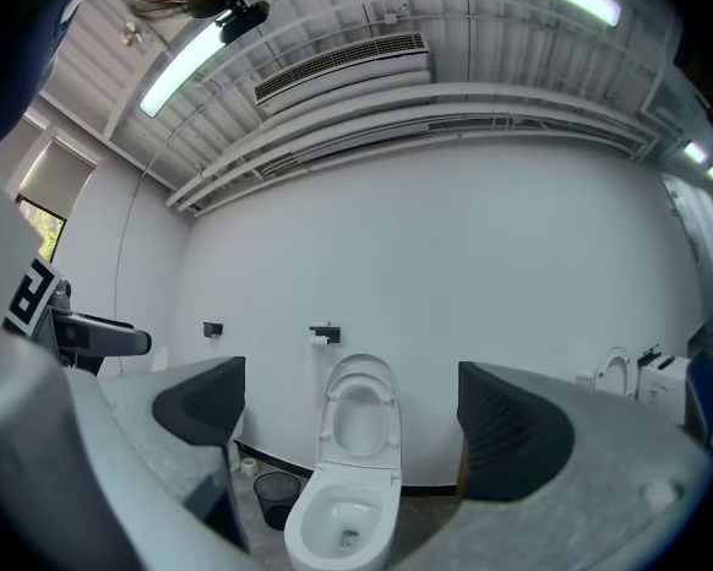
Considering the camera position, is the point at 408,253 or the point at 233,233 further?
the point at 233,233

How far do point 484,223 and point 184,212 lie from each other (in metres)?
3.274

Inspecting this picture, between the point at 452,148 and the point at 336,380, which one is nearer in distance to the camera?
the point at 336,380

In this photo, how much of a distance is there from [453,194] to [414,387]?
127.2 cm

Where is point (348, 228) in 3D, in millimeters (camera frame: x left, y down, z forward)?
(56, -410, 1293)

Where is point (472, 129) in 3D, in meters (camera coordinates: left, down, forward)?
(-0.975, -1.267, 1.100)

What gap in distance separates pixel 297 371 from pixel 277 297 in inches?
21.76

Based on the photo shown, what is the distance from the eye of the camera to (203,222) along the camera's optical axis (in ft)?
6.267

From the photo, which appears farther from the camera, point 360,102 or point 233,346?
point 233,346

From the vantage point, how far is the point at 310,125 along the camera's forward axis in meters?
1.157

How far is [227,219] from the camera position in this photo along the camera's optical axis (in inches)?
68.91

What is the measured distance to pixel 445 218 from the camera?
1122 millimetres

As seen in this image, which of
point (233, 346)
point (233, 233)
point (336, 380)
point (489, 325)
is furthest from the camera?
point (233, 233)

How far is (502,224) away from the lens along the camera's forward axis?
1.005 metres

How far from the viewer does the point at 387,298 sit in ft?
3.625

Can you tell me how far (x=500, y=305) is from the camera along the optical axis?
3.009 ft

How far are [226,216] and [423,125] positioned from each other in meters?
2.203

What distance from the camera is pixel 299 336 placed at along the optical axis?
119.3cm

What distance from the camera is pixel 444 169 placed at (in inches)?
47.34

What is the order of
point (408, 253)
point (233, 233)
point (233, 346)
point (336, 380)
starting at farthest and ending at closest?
point (233, 233) → point (233, 346) → point (408, 253) → point (336, 380)

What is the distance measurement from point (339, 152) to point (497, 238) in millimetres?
1442

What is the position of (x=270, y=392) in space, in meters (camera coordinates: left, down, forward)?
(0.603, 0.771, 1.149)

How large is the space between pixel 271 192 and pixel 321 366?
1.668m
